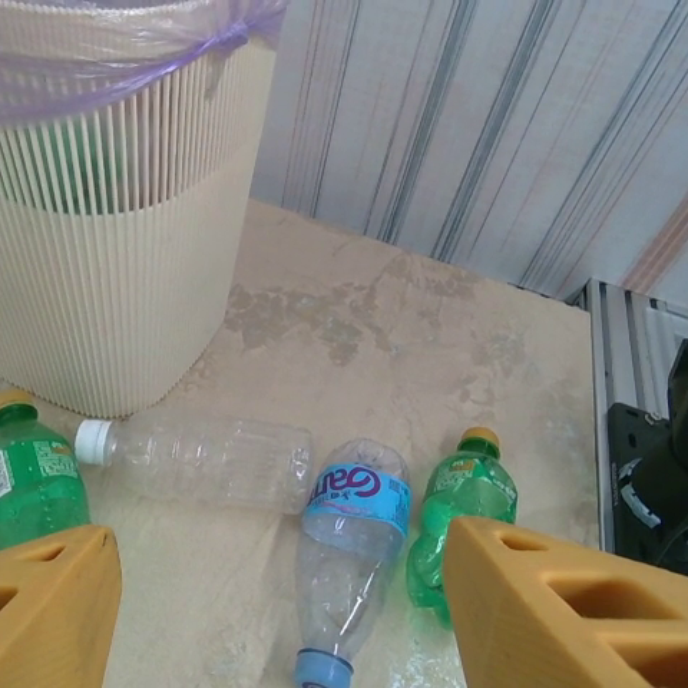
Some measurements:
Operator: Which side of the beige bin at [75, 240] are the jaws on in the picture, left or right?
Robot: right
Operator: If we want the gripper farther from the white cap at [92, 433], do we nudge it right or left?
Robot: right
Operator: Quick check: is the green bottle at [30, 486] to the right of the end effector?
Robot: no
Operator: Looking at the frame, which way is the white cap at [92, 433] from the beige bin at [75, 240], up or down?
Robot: down
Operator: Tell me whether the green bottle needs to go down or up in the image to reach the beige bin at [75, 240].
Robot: up
